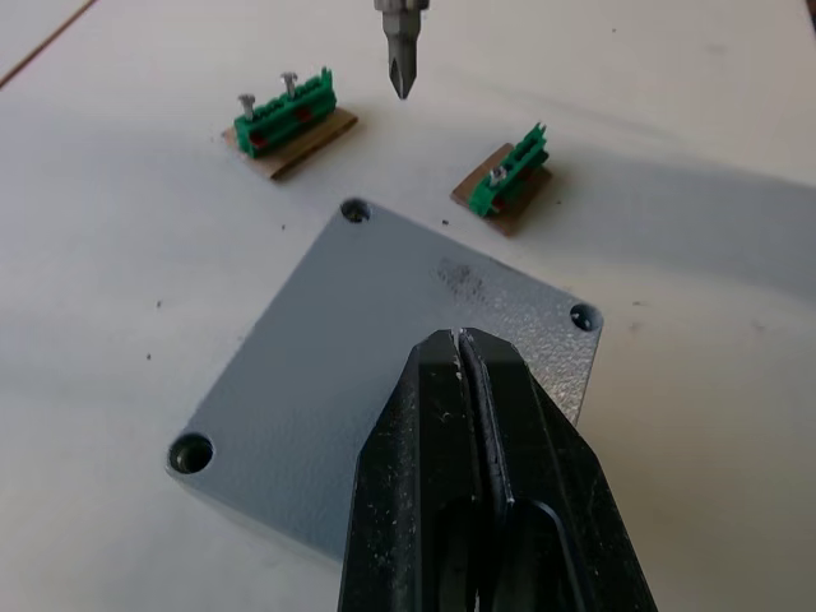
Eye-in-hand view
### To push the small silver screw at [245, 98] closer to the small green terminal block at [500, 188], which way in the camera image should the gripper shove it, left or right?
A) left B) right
B) right

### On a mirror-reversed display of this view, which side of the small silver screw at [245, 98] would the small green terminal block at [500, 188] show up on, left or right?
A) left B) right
A) left

